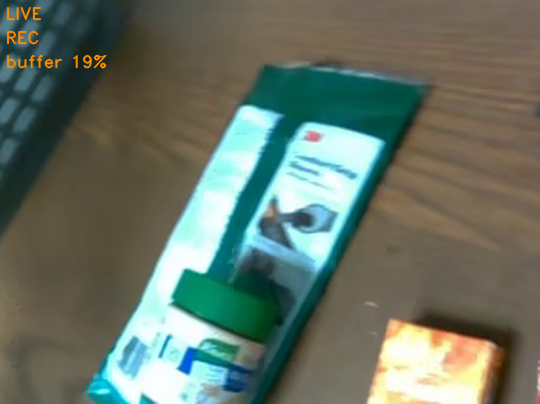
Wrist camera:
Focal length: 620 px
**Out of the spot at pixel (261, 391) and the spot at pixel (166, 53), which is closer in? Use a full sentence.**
Of the spot at pixel (261, 391) and the spot at pixel (166, 53), the lower depth value goes to the spot at pixel (261, 391).

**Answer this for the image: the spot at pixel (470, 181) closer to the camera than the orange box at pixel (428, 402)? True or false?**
False

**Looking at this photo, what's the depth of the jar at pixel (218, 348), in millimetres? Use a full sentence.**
In camera coordinates, the jar at pixel (218, 348) has a depth of 360mm.

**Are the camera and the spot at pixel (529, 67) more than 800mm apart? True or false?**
False

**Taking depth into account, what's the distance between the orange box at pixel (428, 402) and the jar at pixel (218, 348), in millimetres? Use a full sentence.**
The estimated distance from the jar at pixel (218, 348) to the orange box at pixel (428, 402) is 115mm.

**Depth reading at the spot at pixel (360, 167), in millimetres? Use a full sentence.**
The range from the camera to the spot at pixel (360, 167) is 414mm.

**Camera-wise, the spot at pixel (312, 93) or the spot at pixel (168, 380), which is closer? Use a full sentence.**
Of the spot at pixel (312, 93) and the spot at pixel (168, 380), the camera is closer to the spot at pixel (168, 380).

